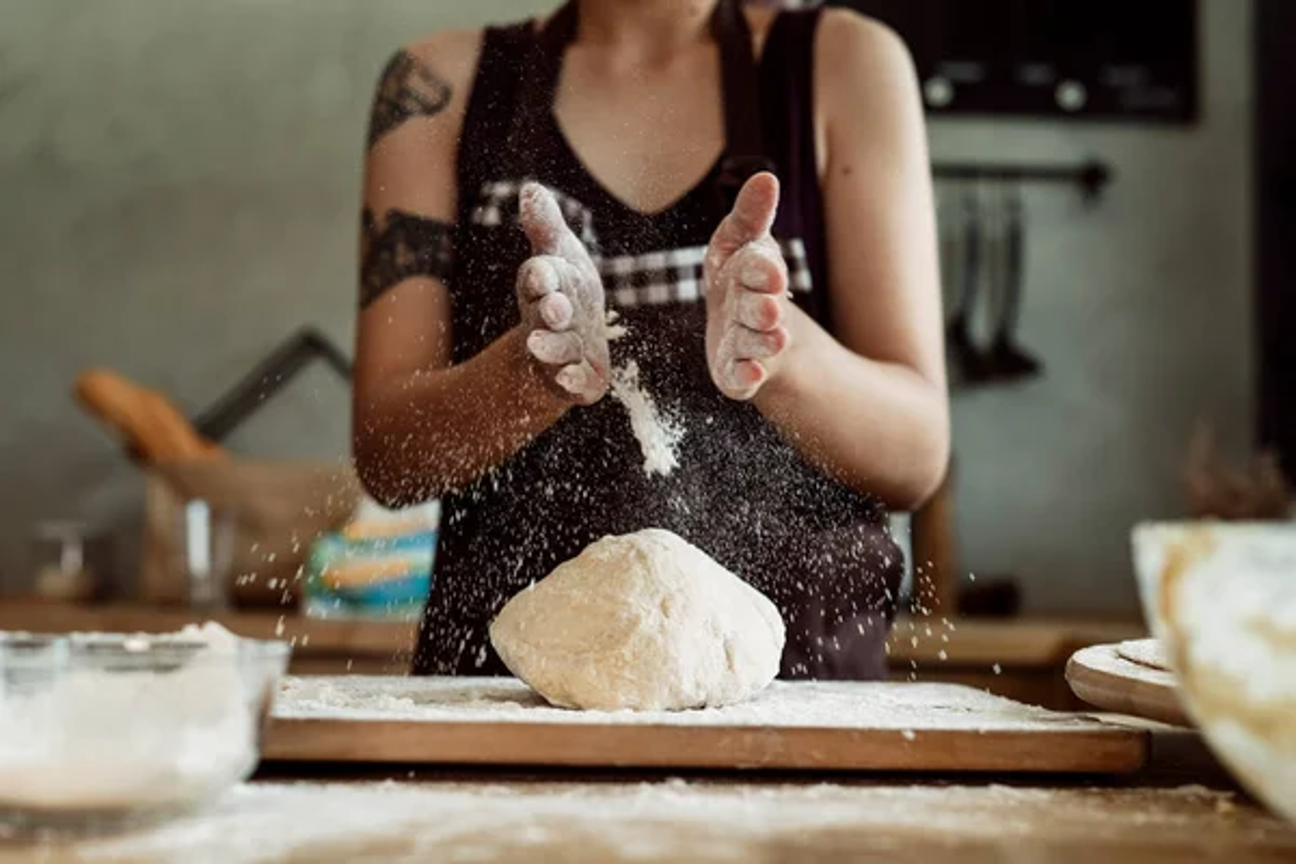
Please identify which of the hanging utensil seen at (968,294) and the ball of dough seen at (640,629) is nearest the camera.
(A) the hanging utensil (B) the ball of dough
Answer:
(B) the ball of dough
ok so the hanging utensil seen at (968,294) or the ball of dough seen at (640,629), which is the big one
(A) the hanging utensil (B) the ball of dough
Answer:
(A) the hanging utensil
